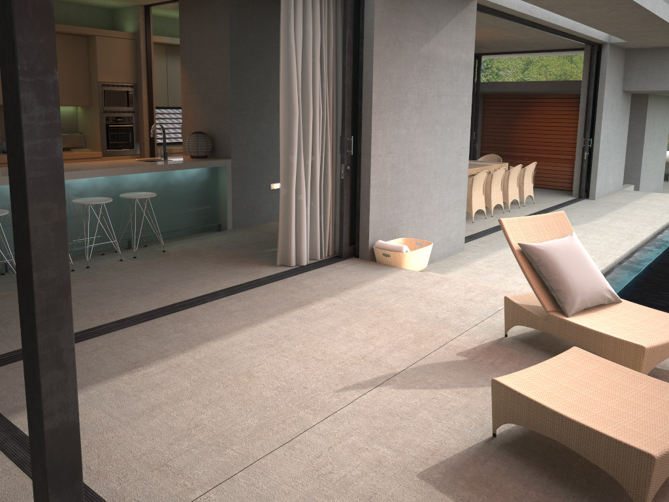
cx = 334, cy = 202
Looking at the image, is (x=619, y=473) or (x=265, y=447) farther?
(x=265, y=447)

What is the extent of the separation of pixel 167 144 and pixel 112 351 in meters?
6.47

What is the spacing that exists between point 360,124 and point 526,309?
108 inches

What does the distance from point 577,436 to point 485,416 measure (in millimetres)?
634

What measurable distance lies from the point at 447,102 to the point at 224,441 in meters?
5.18

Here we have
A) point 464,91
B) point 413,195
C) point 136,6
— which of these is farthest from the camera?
point 136,6

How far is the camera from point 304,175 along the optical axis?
18.5 ft

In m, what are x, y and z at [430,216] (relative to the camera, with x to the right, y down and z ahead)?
(1.15, 0.16, 6.95)

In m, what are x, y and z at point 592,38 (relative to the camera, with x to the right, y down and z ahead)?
(5.04, -3.19, 11.25)

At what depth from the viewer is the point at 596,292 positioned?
3838mm

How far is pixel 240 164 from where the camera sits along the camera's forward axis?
291 inches

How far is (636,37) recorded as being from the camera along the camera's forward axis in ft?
36.0

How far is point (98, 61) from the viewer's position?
7.89 metres

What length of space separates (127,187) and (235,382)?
3.69 m

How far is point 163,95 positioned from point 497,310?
643 centimetres

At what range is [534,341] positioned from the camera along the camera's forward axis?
399 centimetres

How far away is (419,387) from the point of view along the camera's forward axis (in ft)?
10.9

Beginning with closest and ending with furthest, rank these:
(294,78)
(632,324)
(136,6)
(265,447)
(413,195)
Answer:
(265,447) → (632,324) → (294,78) → (413,195) → (136,6)

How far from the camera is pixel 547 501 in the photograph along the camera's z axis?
2362 mm

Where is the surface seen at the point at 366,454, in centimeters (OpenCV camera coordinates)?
(15, 116, 266)

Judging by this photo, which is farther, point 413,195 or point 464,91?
point 464,91

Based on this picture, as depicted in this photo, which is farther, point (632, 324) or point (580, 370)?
point (632, 324)

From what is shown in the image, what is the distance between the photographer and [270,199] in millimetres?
7857
